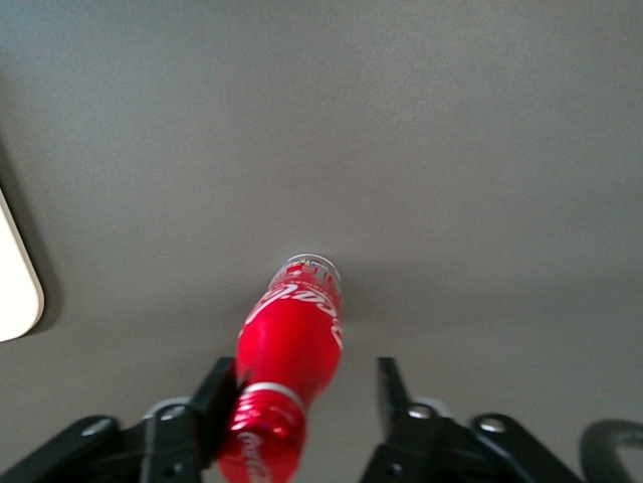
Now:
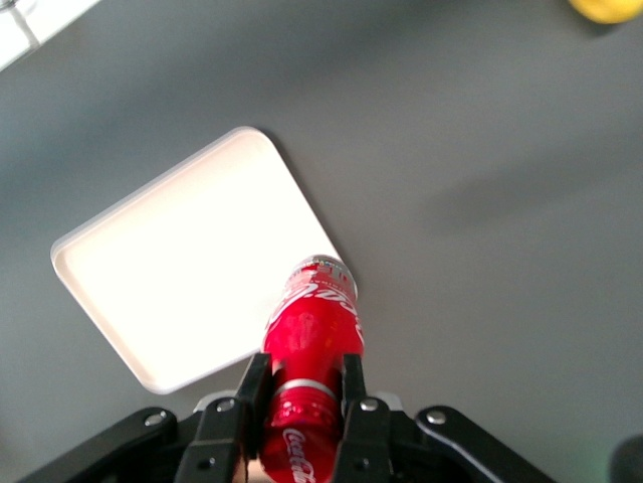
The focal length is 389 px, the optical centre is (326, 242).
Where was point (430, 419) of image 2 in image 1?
on the gripper
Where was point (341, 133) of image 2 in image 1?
[47, 30]
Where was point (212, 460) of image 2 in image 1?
on the gripper
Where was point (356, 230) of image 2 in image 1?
[54, 204]
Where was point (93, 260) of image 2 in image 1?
out of view
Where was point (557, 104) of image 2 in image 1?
[396, 70]
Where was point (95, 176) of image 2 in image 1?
out of view
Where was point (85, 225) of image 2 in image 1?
out of view
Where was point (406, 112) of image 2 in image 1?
[159, 22]
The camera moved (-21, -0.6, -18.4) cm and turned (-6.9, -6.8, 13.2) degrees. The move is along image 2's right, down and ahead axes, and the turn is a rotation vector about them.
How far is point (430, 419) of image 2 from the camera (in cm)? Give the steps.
Same point in image 1: it moves with the camera, so can't triangulate
Estimated depth ~ 10.0 cm
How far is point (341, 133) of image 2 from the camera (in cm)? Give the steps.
Same point in image 1: (47, 30)
Lens distortion: small
With the camera's turn undone = (47, 30) rotated by (6.9, 6.8, -13.2) degrees = (53, 51)
Disparity in x = 53 - 341 = -288 px
Pixels from centre = 53 - 326 = -273 px
Depth = (focal length * move right - pixels from centre * move ahead) / disparity = (389 * (-21) - (-273) * (-18.4)) / (-288) = (-8169 - 5023.2) / (-288) = -13192.2 / (-288) = 45.8 cm
